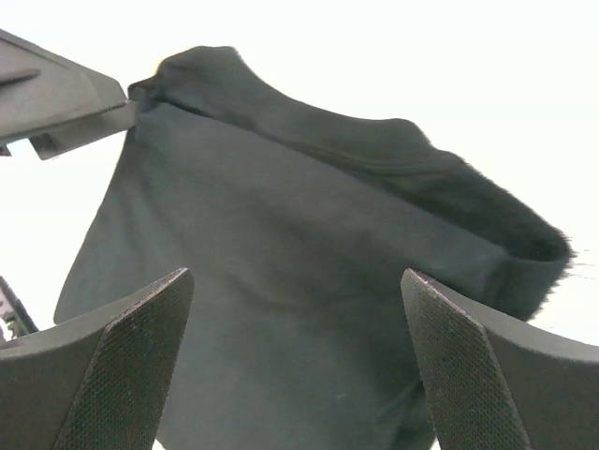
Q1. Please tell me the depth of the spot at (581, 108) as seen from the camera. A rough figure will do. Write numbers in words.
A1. fourteen centimetres

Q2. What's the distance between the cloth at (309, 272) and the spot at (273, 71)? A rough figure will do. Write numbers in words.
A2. twelve centimetres

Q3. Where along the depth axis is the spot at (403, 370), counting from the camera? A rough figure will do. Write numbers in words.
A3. seventeen centimetres

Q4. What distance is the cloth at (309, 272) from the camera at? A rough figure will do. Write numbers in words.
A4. nineteen centimetres

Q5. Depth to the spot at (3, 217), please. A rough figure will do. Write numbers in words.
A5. forty-eight centimetres

